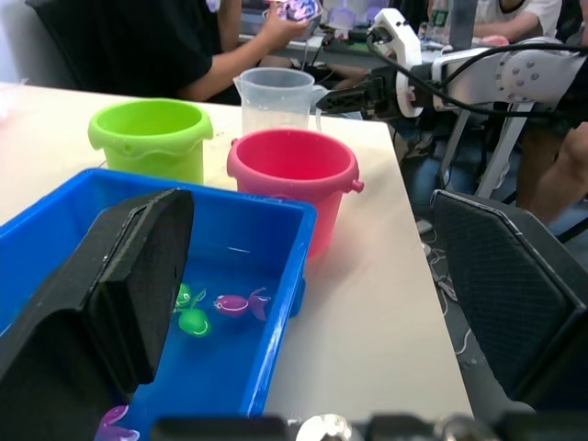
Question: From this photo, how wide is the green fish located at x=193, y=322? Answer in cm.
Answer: about 2.0 cm

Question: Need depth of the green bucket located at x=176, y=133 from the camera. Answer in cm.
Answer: about 33.0 cm

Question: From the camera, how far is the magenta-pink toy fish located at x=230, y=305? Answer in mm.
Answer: about 260 mm

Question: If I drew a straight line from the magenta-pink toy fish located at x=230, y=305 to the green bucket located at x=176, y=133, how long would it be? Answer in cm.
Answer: about 16.8 cm

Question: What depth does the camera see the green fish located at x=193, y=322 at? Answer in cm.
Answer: about 24.3 cm

